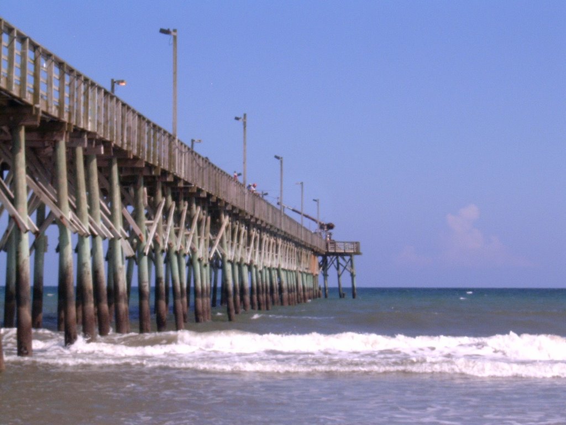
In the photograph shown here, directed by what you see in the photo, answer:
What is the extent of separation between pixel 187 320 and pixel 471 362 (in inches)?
693

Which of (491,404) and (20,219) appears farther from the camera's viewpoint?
(20,219)

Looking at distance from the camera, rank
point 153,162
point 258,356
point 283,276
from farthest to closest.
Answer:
1. point 283,276
2. point 153,162
3. point 258,356

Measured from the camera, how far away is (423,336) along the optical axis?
2486 cm

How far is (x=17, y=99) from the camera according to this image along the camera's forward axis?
50.5 ft

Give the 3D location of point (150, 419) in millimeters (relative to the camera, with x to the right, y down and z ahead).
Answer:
(-1553, 2418, 10586)

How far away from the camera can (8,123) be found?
52.3ft

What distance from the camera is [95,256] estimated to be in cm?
1964

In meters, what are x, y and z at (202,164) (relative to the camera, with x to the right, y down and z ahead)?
(-2.65, -1.56, 29.61)

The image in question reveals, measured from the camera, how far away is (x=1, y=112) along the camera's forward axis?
15.8 metres

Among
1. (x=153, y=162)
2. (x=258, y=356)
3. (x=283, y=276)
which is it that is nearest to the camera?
(x=258, y=356)

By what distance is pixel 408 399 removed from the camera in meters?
12.5

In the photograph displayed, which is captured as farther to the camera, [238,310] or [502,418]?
[238,310]

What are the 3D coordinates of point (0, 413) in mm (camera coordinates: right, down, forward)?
(-3379, 2395, 10828)

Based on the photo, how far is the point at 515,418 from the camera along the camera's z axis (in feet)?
36.5

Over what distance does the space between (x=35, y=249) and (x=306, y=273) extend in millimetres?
44388

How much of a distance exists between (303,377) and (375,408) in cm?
330

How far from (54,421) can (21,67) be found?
744cm

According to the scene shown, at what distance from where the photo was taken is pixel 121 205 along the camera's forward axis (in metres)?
23.0

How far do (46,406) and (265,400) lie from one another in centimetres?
284

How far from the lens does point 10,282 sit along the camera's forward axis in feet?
68.7

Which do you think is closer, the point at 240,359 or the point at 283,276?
the point at 240,359

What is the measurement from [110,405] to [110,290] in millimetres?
15794
